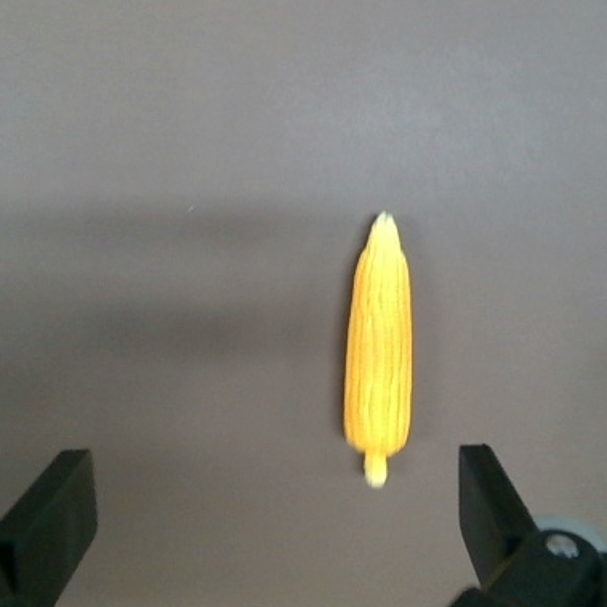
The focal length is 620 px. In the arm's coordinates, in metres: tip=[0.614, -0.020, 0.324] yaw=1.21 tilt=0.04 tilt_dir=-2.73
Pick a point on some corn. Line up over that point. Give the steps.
Corn: pixel (377, 370)
Where the gripper would land: (314, 269)
Offset right in the image ≈ 0.046 m
Offset up in the image ≈ -0.068 m
Image right, in the arm's axes = (cos(yaw), sin(yaw)) = (cos(1.21), sin(1.21)) = (0.353, 0.936)
Image up, in the arm's axes = (-sin(yaw), cos(yaw)) = (-0.936, 0.353)
Move = offset right * image right + offset up * image up = 0.046 * (0.353, 0.936) + (-0.068) * (-0.936, 0.353) = (0.080, 0.019) m
Goal = tip + move = (0.614, -0.020) + (0.080, 0.019) = (0.694, -0.001) m
Distance to move = sqrt(0.080^2 + 0.019^2) = 0.082 m
Lined up already (within 0.02 m)? 0.082 >= 0.02, so no
